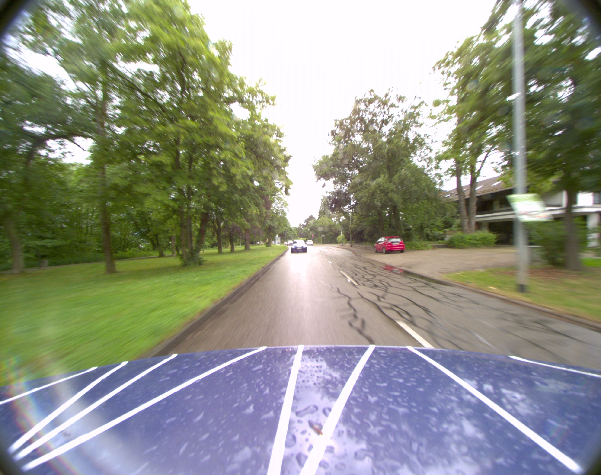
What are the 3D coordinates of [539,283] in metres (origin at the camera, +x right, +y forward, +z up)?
(7.38, 6.54, -1.36)

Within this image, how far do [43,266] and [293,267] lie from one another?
2375 centimetres

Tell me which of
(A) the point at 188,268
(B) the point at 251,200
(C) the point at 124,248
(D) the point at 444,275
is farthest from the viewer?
(C) the point at 124,248

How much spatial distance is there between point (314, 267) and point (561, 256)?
31.5 feet

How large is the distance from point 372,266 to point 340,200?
685 inches

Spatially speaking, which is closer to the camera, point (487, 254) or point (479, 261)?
point (479, 261)

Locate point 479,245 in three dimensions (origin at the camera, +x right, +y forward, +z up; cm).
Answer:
(1506, 1784, -46)

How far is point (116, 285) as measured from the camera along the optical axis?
9146mm

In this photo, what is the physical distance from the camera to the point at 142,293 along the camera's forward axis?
6728 mm

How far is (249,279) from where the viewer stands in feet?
26.8

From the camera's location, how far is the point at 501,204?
85.0 ft

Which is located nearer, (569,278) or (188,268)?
(569,278)

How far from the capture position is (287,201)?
46.1 meters

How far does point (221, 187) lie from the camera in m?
9.18

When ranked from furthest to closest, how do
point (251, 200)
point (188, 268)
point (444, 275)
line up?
point (188, 268) → point (251, 200) → point (444, 275)

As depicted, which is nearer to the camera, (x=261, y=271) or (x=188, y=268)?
(x=261, y=271)

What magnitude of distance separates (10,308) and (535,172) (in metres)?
16.3

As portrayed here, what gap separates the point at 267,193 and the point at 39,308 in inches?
843

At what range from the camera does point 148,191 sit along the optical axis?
842cm

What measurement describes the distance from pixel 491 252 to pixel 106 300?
66.1 ft

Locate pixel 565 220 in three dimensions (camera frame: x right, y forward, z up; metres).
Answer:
(8.76, 7.01, 0.64)

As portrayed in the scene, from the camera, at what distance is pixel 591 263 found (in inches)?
343

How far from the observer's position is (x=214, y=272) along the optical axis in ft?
34.7
